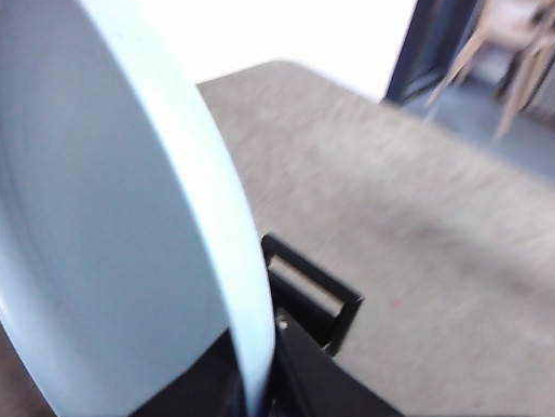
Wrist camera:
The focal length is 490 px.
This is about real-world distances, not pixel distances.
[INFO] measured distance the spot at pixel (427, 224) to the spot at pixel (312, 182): 0.176 metres
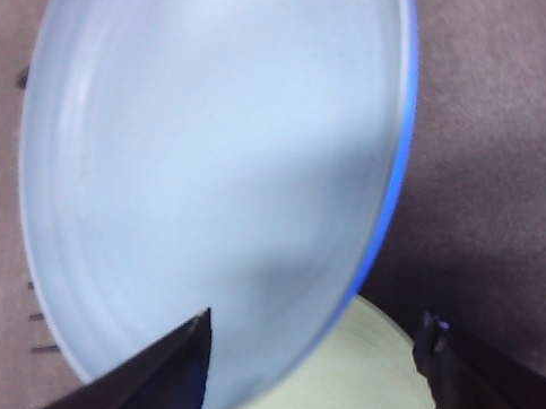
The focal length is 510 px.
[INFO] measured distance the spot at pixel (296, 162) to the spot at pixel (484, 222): 0.092 metres
